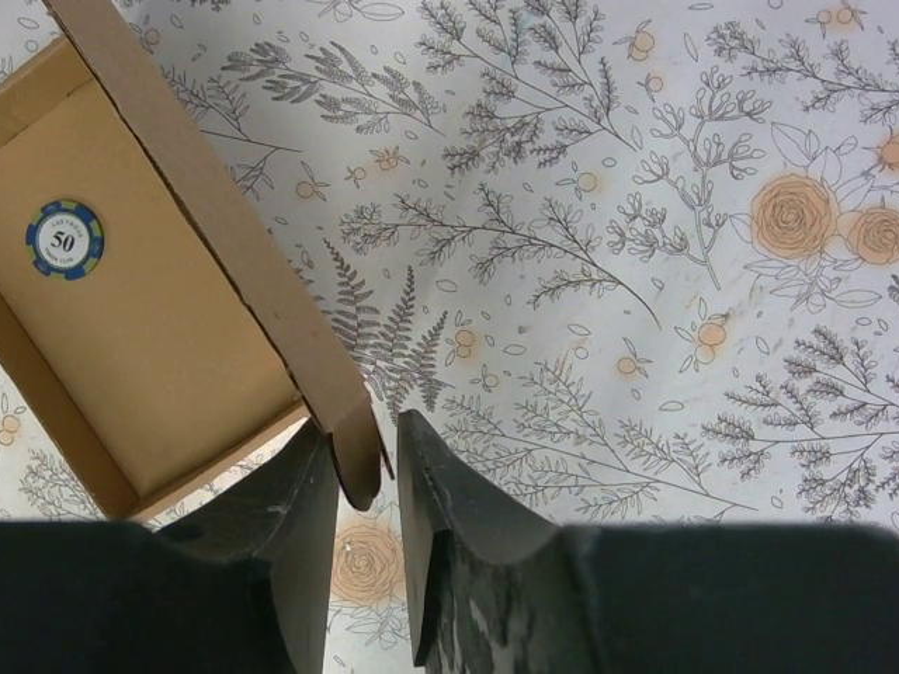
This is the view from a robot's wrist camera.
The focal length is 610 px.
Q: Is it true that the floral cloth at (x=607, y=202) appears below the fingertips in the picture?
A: Nope.
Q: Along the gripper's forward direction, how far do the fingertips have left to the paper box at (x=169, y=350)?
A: 11.2 cm.
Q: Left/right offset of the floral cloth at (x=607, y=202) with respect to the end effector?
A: Right by 11.3 cm.
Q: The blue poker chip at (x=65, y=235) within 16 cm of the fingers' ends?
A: Nope.
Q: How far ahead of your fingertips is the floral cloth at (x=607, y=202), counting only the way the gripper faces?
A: 15.5 cm.
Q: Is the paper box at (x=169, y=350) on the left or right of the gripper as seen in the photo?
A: Left.
